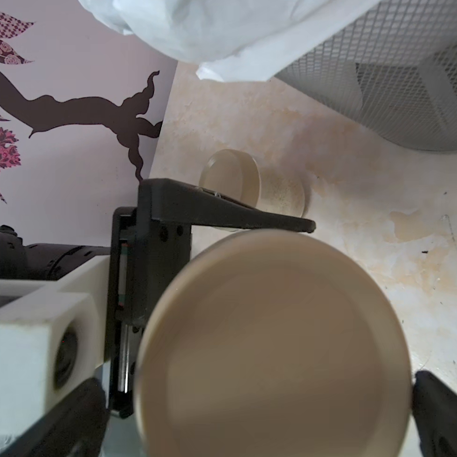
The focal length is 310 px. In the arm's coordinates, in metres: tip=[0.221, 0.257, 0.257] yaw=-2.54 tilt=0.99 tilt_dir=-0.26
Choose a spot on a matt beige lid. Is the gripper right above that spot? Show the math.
Matt beige lid: at (274, 380)
Where the gripper would land: (260, 393)
Error right in the image ≈ 0.009 m
Error up in the image ≈ 0.006 m
Image right, in the arm's axes = (cos(yaw), sin(yaw)) = (cos(-2.54), sin(-2.54)) = (-0.824, -0.566)
Image up, in the arm's axes = (-sin(yaw), cos(yaw)) = (0.566, -0.824)
Move = error right · image right + error up · image up = 0.009 · (-0.824, -0.566) + 0.006 · (0.566, -0.824) = (-0.004, -0.010) m
New position = tip + move = (0.221, 0.257) + (-0.004, -0.010) = (0.217, 0.247) m
Length of the move = √((-0.004)² + (-0.010)²) = 0.011 m
Lined up (within 0.02 m)? 0.011 < 0.02, so yes
